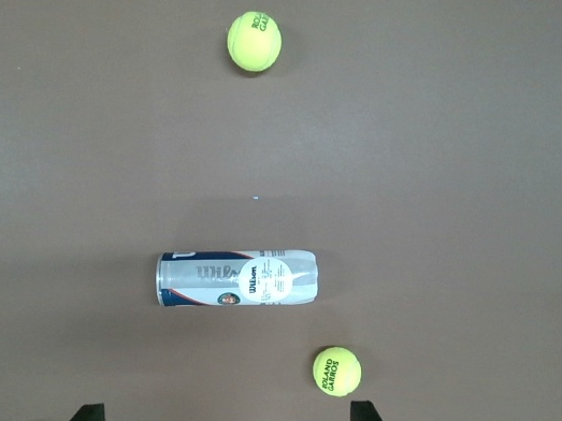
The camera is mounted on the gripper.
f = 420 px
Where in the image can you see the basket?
No basket in view, so I can't say.
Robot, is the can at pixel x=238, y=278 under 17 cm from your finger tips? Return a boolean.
false
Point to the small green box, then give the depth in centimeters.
This photo doesn't show any small green box.
